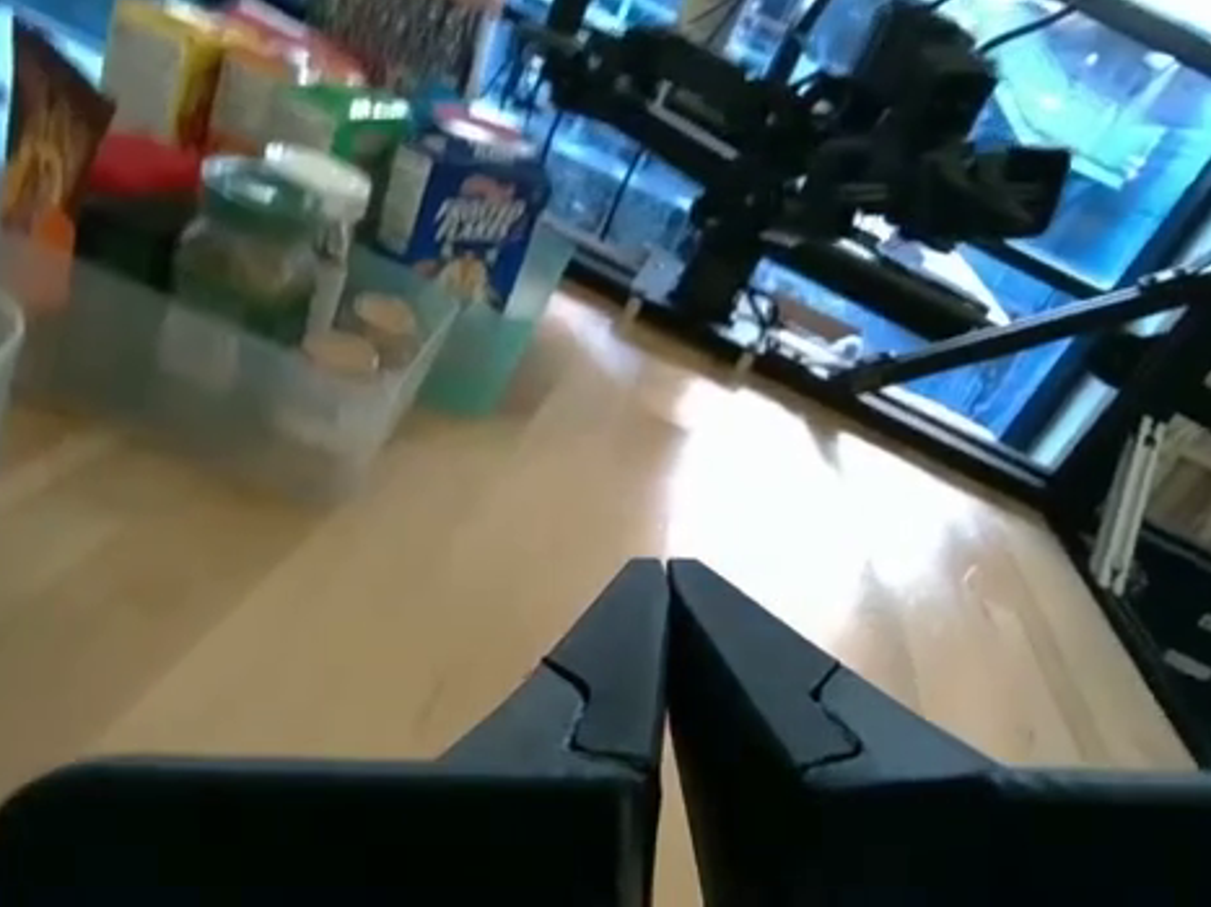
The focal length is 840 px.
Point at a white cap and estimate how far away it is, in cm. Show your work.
Pixel: (309, 167)
Opposite edges: (286, 144), (364, 208)
Apparent span = sqrt((364 - 286)^2 + (208 - 144)^2) = 101 px
Real span ≈ 4.4 cm
Distance = focal length * real span / apparent span = 840 * 4.4 / 101 = 36.6 cm
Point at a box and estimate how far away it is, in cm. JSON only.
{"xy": [167, 37], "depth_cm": 39.0}
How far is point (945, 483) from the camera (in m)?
0.694
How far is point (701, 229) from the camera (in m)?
0.710
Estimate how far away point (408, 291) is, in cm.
40.9
